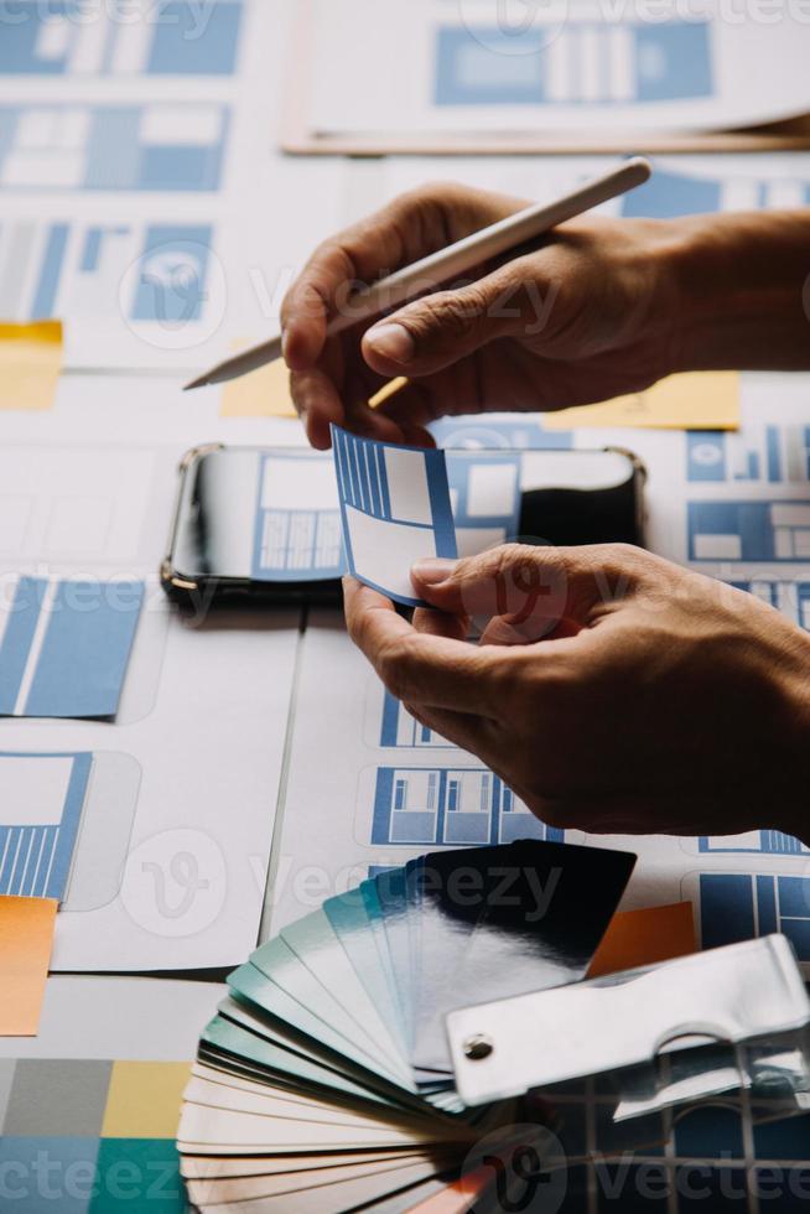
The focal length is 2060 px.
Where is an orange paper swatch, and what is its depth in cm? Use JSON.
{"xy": [645, 938], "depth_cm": 56.8}
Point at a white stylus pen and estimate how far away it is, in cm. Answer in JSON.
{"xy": [450, 264], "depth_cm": 65.2}
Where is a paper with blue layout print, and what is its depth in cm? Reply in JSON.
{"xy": [391, 510], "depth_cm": 61.1}
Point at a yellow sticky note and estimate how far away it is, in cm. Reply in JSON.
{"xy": [664, 405], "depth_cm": 70.4}
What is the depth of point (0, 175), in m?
0.793
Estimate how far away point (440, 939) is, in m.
0.554
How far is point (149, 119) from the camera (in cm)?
80.9
